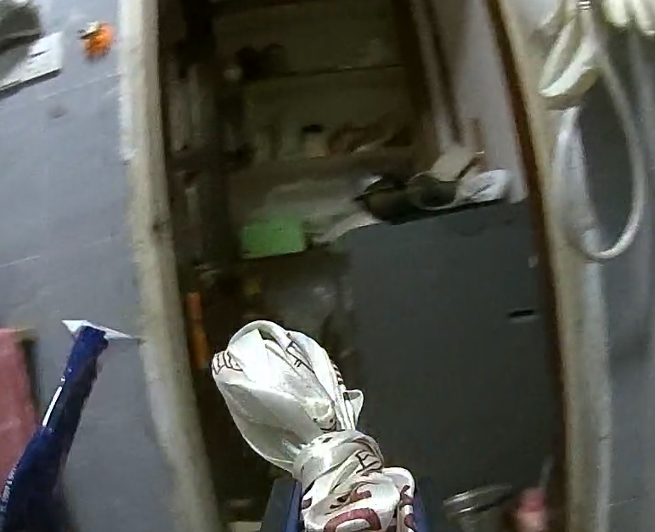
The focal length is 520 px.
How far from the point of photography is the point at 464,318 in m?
1.197

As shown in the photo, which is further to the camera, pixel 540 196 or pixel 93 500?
pixel 540 196

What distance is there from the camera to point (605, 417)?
31.63 inches

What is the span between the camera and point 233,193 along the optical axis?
81.79 inches

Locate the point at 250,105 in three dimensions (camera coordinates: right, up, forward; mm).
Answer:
(-329, 693, 2155)

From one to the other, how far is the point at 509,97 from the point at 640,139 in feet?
0.960

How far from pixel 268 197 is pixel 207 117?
489mm

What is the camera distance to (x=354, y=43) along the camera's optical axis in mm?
2184

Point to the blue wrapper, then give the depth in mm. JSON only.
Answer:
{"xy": [55, 428], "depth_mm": 174}

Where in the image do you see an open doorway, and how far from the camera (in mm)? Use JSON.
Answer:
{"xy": [335, 199], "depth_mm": 2103}

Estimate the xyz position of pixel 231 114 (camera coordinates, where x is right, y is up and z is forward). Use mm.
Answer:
(-403, 651, 2131)

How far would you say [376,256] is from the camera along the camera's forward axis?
1.195 meters

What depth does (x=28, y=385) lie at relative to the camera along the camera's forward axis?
79.1 cm

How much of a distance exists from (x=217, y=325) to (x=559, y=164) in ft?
3.888

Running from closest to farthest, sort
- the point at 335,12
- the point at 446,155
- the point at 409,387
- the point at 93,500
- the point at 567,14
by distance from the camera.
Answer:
the point at 567,14, the point at 93,500, the point at 409,387, the point at 446,155, the point at 335,12

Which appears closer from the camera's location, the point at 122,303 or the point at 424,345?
the point at 122,303

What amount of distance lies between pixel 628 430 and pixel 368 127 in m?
1.675

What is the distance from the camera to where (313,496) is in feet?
0.349

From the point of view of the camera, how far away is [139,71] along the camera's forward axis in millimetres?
845
